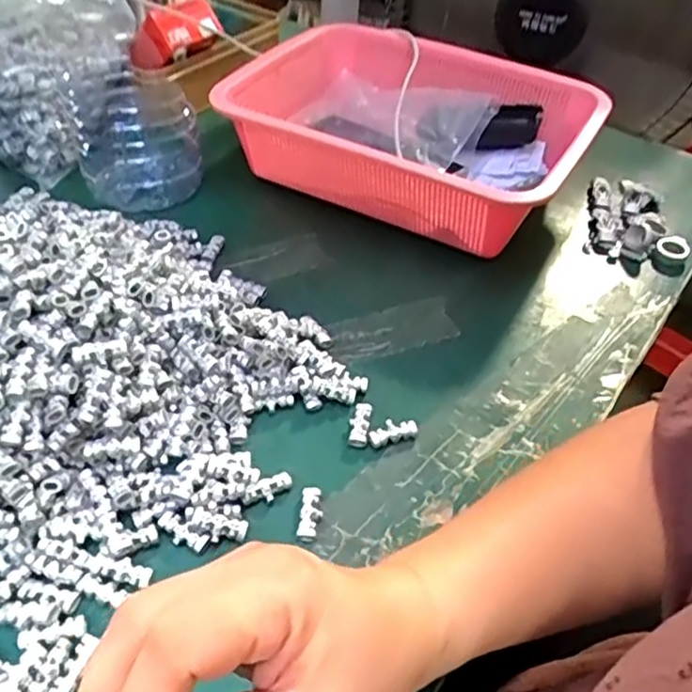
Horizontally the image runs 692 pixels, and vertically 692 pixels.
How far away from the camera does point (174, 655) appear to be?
0.614 feet

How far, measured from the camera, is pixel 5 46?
23.07 inches

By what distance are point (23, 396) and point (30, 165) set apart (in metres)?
0.323

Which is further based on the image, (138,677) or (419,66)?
(419,66)

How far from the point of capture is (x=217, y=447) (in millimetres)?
397

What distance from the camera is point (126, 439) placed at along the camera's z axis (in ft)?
1.241

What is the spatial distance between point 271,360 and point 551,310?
8.64 inches

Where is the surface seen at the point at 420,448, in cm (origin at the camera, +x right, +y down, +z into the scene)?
(4.6, 6.3, 41.0)

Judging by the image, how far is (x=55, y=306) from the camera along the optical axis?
1.270 ft

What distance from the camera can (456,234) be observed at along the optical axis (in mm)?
523

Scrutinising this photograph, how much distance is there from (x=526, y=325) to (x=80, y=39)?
1.613 ft

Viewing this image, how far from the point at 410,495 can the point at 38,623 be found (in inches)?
7.97

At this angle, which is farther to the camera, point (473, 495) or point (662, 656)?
point (473, 495)

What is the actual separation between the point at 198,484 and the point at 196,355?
8.2 cm

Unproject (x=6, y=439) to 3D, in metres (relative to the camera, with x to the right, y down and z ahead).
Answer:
(-0.180, 0.050, 0.353)

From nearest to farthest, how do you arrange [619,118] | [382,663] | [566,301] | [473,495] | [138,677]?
1. [138,677]
2. [382,663]
3. [473,495]
4. [566,301]
5. [619,118]

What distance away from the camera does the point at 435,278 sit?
1.763ft

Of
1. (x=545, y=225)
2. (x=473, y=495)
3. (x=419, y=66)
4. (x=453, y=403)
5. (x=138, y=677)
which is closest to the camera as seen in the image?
(x=138, y=677)

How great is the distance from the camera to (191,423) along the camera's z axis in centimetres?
39.0

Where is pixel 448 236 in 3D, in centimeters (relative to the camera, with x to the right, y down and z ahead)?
(8.1, -8.7, 53.1)

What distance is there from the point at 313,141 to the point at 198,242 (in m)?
0.120

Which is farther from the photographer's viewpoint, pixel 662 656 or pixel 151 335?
pixel 151 335

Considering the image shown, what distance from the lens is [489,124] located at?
0.572 meters
